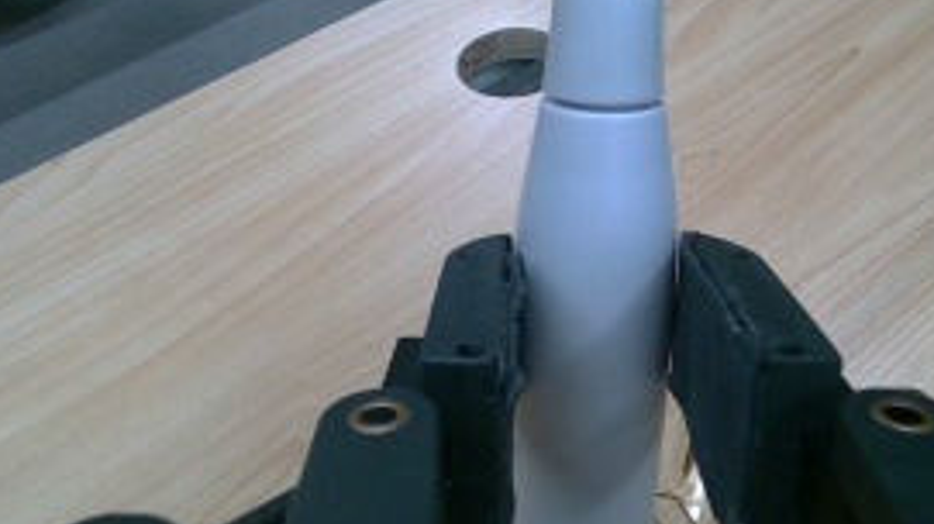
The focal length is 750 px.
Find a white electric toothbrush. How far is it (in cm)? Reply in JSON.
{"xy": [597, 212], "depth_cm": 8.9}
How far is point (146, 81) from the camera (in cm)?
131.4
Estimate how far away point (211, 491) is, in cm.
21.5
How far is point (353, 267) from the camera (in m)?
0.264
